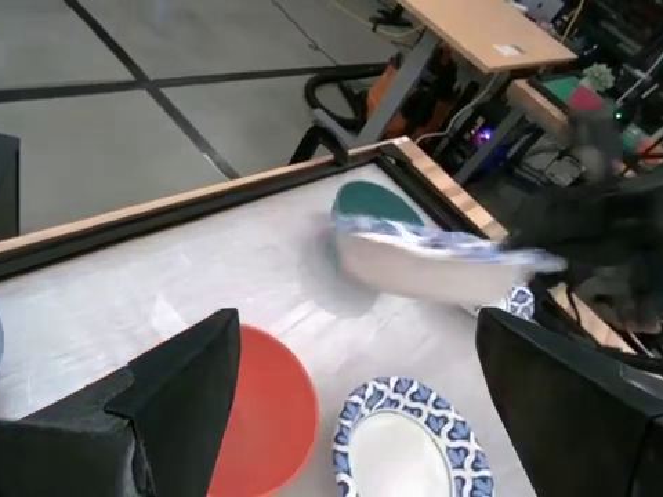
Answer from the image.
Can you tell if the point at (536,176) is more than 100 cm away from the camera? Yes
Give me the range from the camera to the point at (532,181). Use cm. 275.5 cm
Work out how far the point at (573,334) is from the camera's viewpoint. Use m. 0.806 m
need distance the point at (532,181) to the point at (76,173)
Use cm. 244.9 cm
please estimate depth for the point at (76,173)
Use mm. 1567 mm
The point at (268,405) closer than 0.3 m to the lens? No
